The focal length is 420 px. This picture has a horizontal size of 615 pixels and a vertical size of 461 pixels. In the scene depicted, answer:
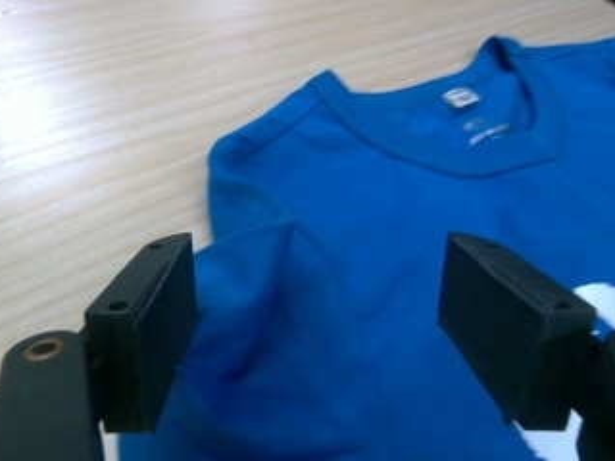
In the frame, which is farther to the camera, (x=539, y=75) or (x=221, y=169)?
(x=539, y=75)

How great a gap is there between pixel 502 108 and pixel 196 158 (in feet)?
0.537

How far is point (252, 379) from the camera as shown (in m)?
0.126

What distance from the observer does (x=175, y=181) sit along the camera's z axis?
0.546 ft

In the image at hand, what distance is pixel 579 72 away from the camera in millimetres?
258

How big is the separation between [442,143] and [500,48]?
9.8cm

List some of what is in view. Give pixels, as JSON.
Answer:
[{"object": "folded-in sleeve", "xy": [252, 279]}]

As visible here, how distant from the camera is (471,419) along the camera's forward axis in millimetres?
131

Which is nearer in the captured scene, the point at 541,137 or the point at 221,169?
the point at 221,169

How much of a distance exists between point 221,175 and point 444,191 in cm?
9.6

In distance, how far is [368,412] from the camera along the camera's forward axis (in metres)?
0.127

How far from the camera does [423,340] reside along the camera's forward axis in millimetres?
143

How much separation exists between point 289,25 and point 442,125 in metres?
0.110

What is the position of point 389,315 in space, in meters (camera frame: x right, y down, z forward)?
(0.028, 0.030, 0.146)

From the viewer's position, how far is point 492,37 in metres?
0.258

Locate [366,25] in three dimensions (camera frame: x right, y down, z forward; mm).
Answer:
(36, -127, 259)

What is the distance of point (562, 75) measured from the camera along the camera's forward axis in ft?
0.830

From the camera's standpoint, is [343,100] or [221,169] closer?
[221,169]
